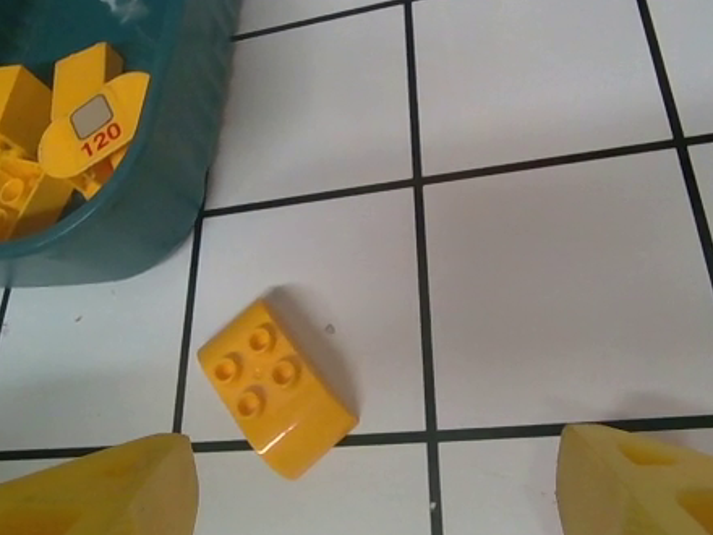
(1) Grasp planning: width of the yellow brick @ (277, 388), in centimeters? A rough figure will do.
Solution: 3 centimeters.
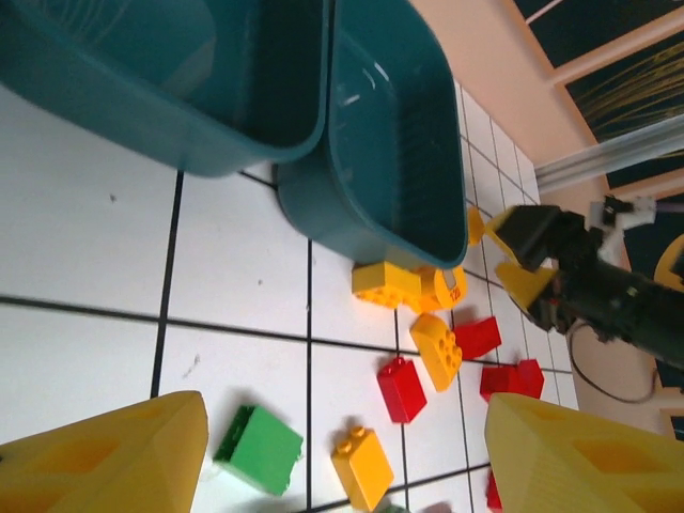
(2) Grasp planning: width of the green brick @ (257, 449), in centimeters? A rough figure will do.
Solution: 4 centimeters.
